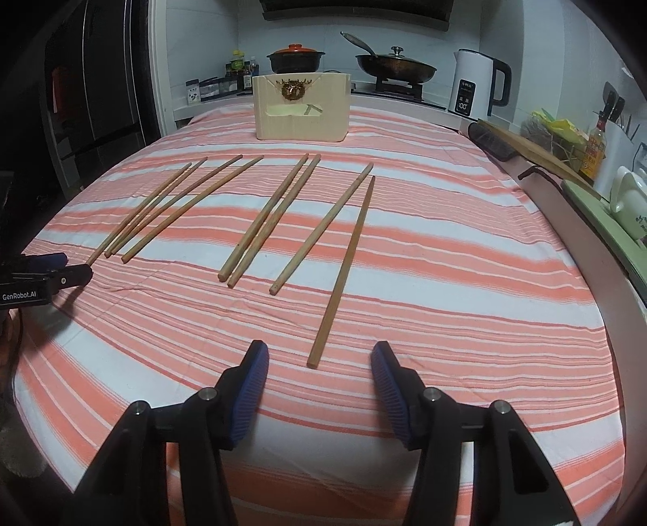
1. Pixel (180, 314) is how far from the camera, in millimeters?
roughly 137 mm
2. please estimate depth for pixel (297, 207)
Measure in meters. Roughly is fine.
roughly 0.22 m
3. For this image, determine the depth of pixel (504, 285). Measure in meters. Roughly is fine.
roughly 0.16 m
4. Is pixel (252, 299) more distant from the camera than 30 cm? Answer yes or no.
no
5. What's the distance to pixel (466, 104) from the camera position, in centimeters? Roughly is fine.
roughly 50 cm
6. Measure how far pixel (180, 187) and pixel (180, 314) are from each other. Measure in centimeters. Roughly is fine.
roughly 21 cm
